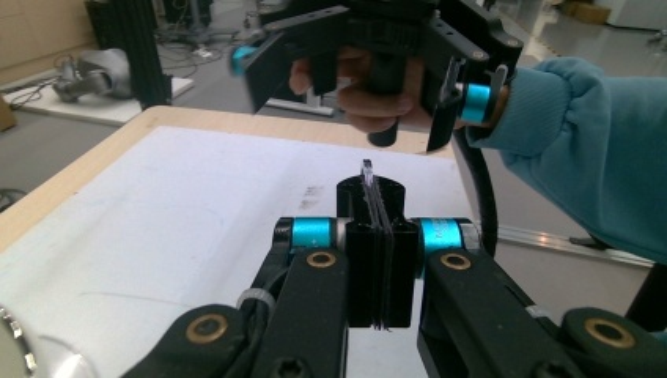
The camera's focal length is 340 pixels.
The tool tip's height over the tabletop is 207 mm.
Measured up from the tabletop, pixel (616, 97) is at 203 mm.
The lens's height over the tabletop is 279 mm.
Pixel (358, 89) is 197 mm above the tabletop.
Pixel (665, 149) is 179 mm above the tabletop.
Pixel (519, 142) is 162 mm above the tabletop.
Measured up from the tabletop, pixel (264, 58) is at 230 mm.
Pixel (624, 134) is 182 mm above the tabletop.
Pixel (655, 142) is 182 mm above the tabletop.
